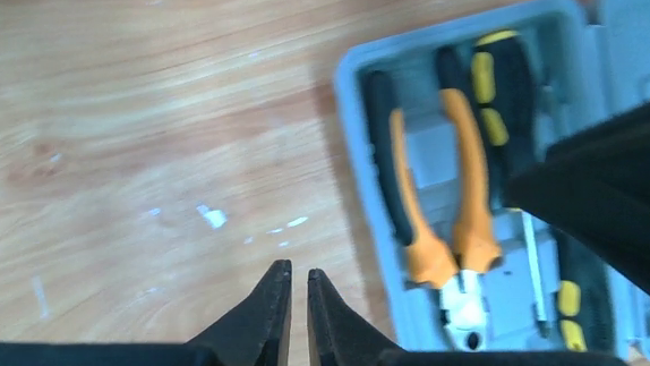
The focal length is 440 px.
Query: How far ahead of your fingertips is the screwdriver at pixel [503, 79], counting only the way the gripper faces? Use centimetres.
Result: Still 9.6 centimetres.
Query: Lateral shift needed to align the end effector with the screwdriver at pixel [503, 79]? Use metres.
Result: From here, 0.090 metres to the right.
